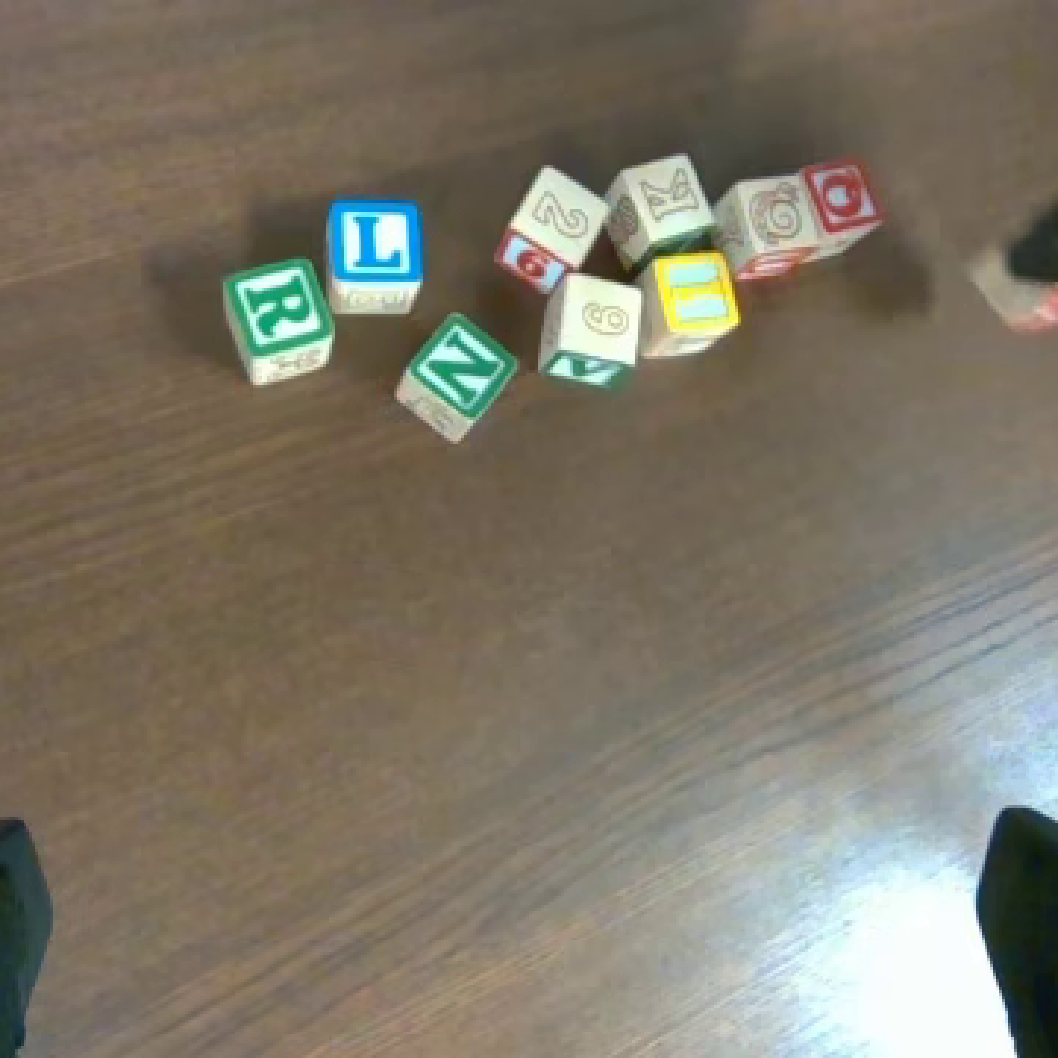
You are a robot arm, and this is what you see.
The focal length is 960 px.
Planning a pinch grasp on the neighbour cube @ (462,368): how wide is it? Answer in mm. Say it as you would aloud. Thirty millimetres
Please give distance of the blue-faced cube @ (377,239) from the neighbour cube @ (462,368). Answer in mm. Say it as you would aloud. Fifty-four millimetres
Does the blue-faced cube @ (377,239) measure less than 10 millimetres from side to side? No
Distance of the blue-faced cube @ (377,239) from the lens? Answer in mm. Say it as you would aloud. Three hundred thirty-three millimetres
